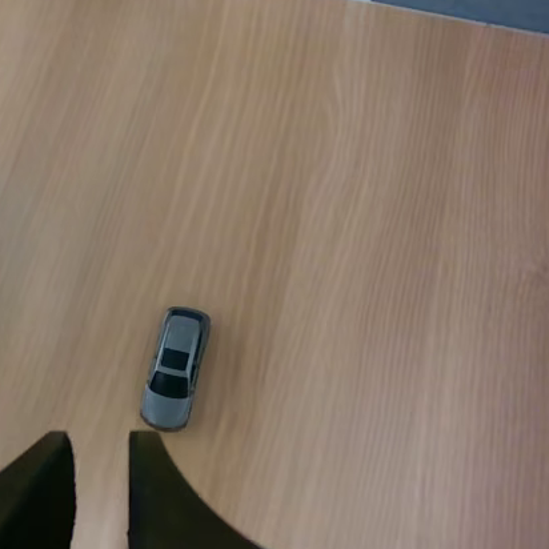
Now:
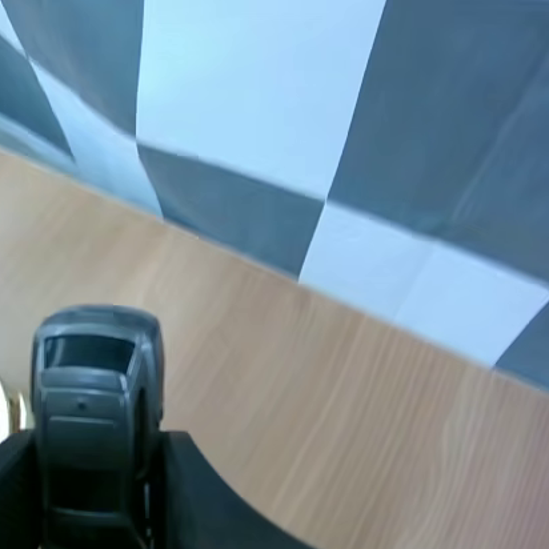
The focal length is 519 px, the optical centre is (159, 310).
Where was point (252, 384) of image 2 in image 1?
[124, 76]
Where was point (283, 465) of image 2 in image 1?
[177, 147]
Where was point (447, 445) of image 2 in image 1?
[340, 84]
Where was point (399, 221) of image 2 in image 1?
out of view
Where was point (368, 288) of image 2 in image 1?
out of view
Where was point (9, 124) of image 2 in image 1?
out of view
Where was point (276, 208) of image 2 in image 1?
out of view
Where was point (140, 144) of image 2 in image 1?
out of view
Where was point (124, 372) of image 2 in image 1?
moved
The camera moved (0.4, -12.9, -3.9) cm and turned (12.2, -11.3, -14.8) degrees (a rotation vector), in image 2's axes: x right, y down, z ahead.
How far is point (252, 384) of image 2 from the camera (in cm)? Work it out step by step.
Match in image 1: (124, 76)
Lens distortion: small
Without the rotation = (124, 76) rotated by (-12.2, 11.3, 14.8) degrees = (269, 207)
Parallax in y = 207 - 384 = -177 px
Pixels from centre = 207 - 310 = -103 px
Depth = (focal length * move down - pixels from centre * move ahead) / parallax = (519 * (-12.9) - (-103) * (-3.9)) / (-177) = (-6695.1 - 401.7) / (-177) = -7096.8 / (-177) = 40.1 cm
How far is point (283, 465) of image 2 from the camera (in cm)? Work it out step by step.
Match in image 1: (177, 147)
Lens distortion: small
Without the rotation = (177, 147) rotated by (-12.2, 11.3, 14.8) degrees = (305, 281)
Parallax in y = 281 - 465 = -184 px
Pixels from centre = 281 - 310 = -29 px
Depth = (focal length * move down - pixels from centre * move ahead) / parallax = (519 * (-12.9) - (-29) * (-3.9)) / (-184) = (-6695.1 - 113.1) / (-184) = -6808.2 / (-184) = 37.0 cm
